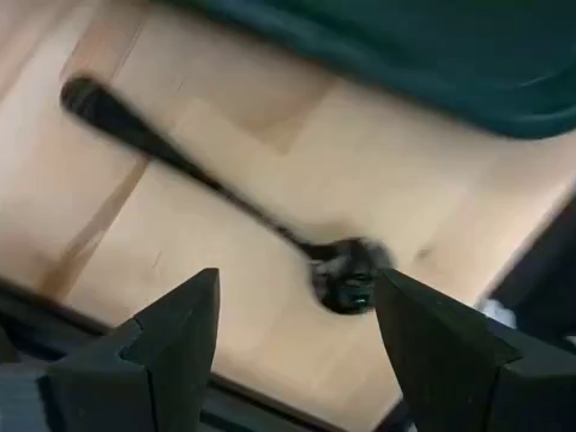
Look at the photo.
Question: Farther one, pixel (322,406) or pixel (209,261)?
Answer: pixel (322,406)

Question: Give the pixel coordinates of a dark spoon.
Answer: (228,192)

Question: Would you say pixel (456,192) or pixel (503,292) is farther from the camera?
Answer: pixel (503,292)

